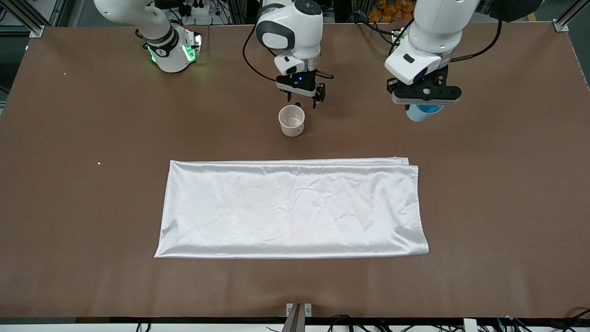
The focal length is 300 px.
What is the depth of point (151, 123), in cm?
119.8
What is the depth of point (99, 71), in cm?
128.4
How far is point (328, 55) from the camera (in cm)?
127.3
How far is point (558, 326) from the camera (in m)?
0.927
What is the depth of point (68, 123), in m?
1.204
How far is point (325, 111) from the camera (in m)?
1.195
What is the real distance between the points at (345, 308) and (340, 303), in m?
0.022
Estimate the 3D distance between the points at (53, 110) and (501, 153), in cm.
175.0
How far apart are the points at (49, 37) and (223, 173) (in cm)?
105.9
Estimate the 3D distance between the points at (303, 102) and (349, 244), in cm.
57.5
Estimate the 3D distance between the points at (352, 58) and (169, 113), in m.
0.786
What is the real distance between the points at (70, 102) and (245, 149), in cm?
76.3
